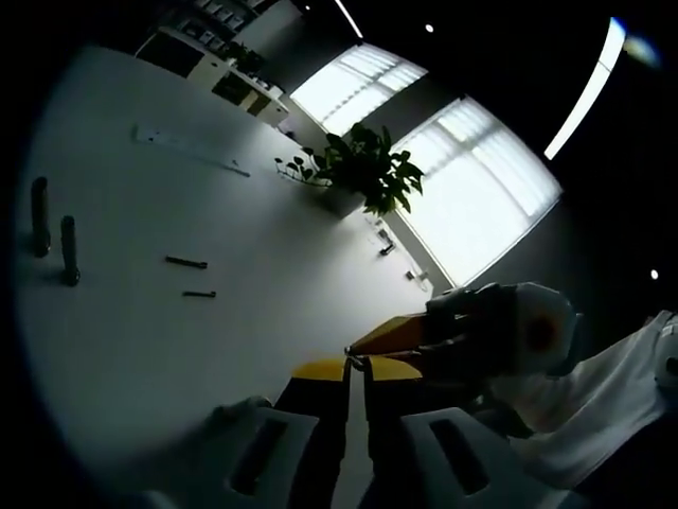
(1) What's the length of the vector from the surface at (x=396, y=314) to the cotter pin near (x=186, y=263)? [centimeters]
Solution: 56.6 centimeters.
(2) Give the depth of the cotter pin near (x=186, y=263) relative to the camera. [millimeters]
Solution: 196 millimeters.
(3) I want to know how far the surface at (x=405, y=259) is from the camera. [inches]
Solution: 59.0 inches.
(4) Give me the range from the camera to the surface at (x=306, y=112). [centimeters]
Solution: 295.1 centimeters.
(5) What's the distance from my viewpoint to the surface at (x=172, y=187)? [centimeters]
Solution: 22.8 centimeters.
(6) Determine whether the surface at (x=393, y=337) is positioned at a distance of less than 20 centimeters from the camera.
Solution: Yep.
